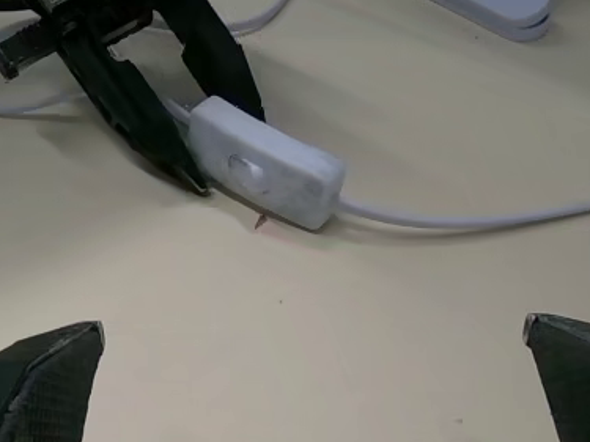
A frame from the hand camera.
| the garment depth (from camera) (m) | Not found. |
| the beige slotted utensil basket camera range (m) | Not in the image. |
| point column 106, row 228 camera distance (m) | 0.22 |
